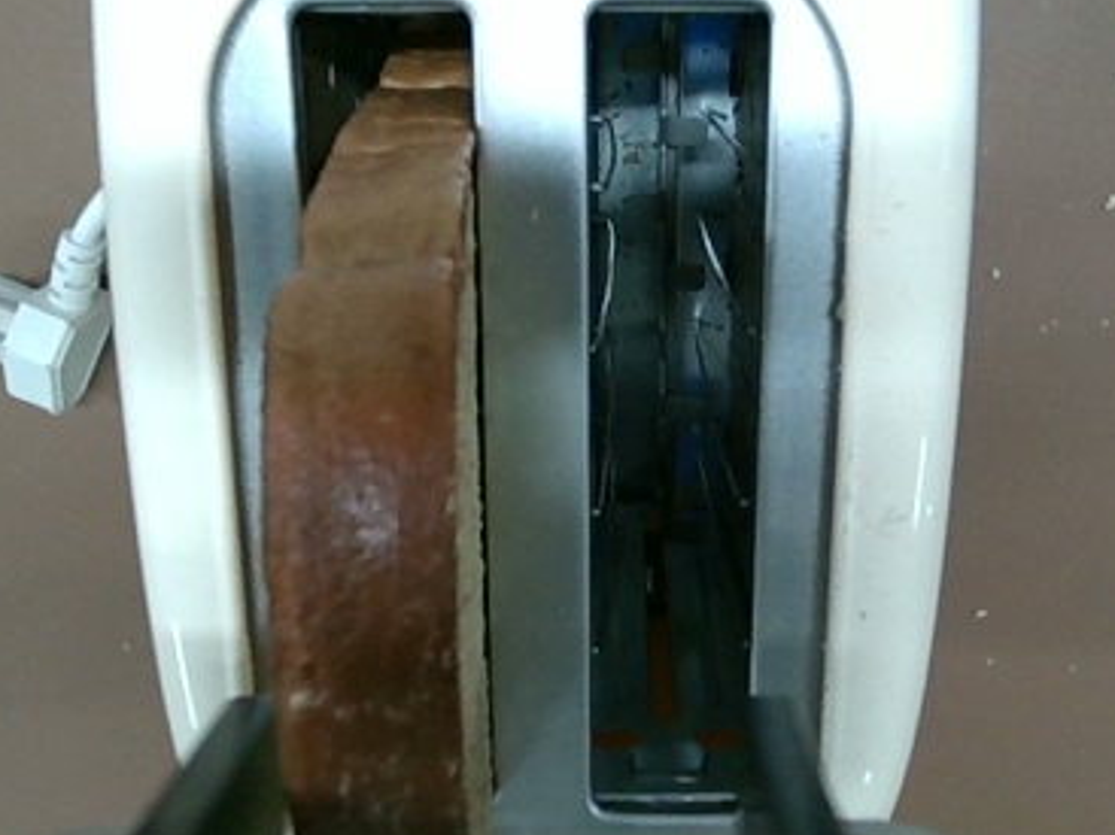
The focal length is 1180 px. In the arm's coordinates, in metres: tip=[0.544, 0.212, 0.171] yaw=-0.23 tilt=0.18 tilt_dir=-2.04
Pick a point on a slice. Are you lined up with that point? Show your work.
Slice: pixel (375, 538)
Where the gripper would land: (511, 749)
Gap right in the image ≈ -0.008 m
Gap up in the image ≈ 0.049 m
Image right, in the arm's axes = (cos(yaw), sin(yaw)) = (cos(-0.23), sin(-0.23)) = (0.974, -0.228)
Image up, in the arm's axes = (-sin(yaw), cos(yaw)) = (0.228, 0.974)
Move = gap right × image right + gap up × image up = -0.008 × (0.974, -0.228) + 0.049 × (0.228, 0.974) = (0.003, 0.050) m
Target = tip + move = (0.544, 0.212) + (0.003, 0.050) = (0.547, 0.262) m
Length of the move = √(0.003² + 0.050²) = 0.050 m
Lined up (within 0.02 m)? 0.050 ≥ 0.02, so no
